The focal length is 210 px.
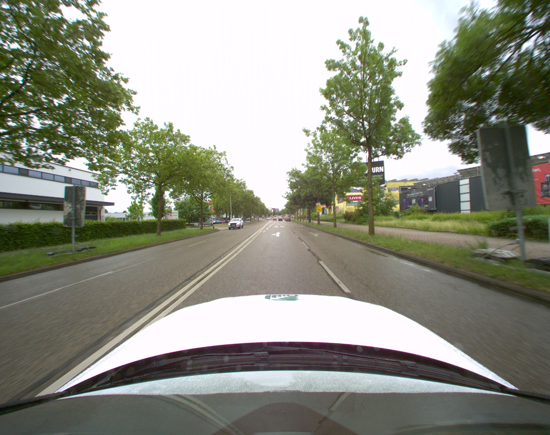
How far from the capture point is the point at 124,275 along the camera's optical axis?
20.2 feet

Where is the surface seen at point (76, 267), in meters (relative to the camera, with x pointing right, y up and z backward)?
(-7.92, -1.99, -8.07)

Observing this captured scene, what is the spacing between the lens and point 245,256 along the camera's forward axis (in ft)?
27.2

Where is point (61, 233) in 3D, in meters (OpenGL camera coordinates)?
(-15.12, -1.21, -14.33)

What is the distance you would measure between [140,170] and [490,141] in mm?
20460

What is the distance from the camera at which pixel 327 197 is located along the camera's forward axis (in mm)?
36985

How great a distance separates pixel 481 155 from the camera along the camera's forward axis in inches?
200

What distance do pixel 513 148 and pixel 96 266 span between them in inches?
543

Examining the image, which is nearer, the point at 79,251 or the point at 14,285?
the point at 14,285

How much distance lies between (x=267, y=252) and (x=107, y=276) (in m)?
5.43

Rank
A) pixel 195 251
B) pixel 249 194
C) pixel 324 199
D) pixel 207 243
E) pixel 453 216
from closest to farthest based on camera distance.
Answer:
1. pixel 195 251
2. pixel 207 243
3. pixel 453 216
4. pixel 324 199
5. pixel 249 194

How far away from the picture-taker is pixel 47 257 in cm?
896

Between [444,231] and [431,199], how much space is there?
700 inches

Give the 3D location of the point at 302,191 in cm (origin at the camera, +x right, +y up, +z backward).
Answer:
(422, 428, -3674)

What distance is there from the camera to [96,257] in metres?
10.0

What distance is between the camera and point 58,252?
9388 mm

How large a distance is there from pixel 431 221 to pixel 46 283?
21.6 meters

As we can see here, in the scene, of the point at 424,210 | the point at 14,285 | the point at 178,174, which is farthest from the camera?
the point at 424,210

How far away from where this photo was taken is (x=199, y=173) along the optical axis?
2012 cm

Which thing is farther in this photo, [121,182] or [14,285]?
[121,182]

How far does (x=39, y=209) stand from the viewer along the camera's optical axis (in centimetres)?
2595

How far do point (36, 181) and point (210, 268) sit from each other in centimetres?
3439
